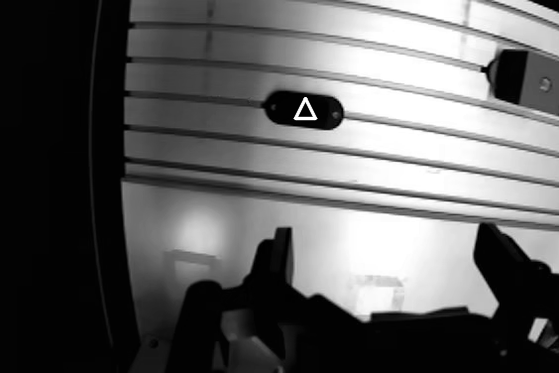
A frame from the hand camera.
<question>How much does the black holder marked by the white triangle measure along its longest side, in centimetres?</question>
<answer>11.2</answer>
